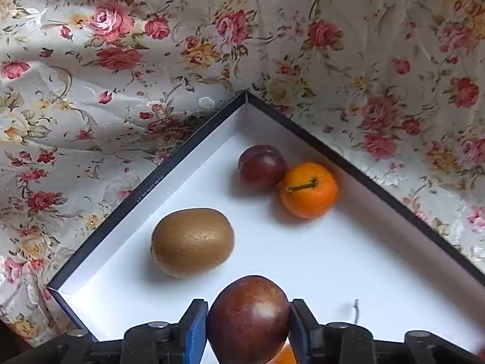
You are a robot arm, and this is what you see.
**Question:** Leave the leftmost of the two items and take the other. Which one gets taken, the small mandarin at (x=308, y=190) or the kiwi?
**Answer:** the small mandarin

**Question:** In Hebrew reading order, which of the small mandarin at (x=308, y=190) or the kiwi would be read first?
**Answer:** the small mandarin

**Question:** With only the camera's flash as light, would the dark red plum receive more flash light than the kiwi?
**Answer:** yes

